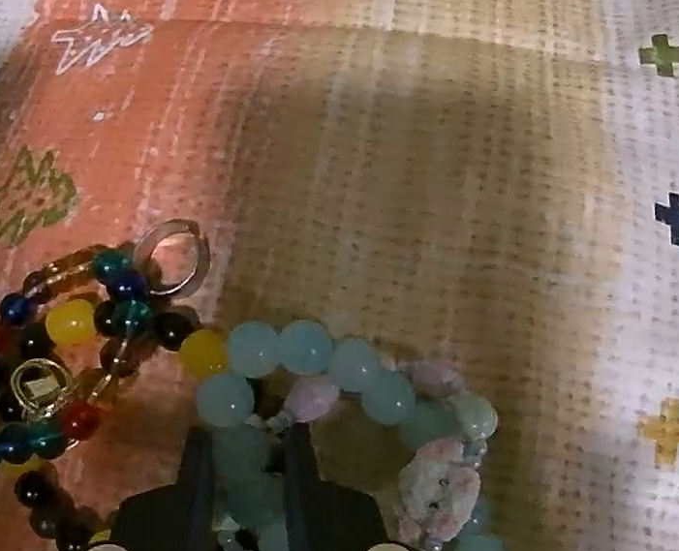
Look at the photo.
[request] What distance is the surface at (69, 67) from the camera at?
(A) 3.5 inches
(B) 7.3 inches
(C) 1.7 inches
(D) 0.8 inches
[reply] B
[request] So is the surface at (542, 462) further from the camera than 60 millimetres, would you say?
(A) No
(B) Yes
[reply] B
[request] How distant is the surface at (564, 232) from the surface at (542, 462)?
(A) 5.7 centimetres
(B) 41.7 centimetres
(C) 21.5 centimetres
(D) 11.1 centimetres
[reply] A
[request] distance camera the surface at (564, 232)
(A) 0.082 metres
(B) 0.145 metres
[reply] B
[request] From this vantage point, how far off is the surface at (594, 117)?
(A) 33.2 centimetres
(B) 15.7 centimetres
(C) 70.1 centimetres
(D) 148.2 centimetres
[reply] B
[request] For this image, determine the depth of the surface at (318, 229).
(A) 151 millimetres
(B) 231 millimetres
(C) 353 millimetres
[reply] A
